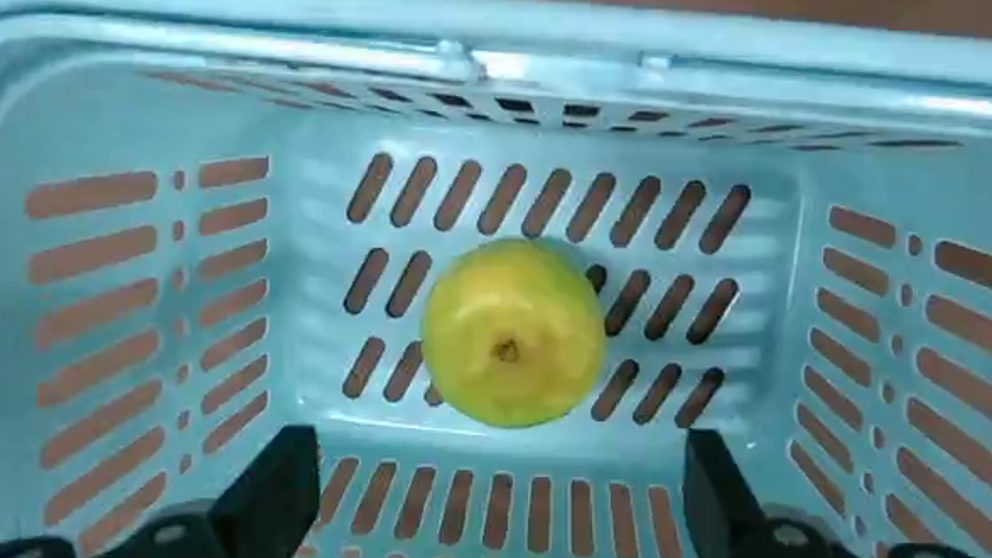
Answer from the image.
Do I correct left or right to get aligned with the basket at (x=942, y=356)?
A. left
B. right
B.
What advance is still needed to bring the fingertips level with the green apple?
A. 11.1 cm
B. 2.0 cm
C. 6.3 cm
D. 3.6 cm
A.
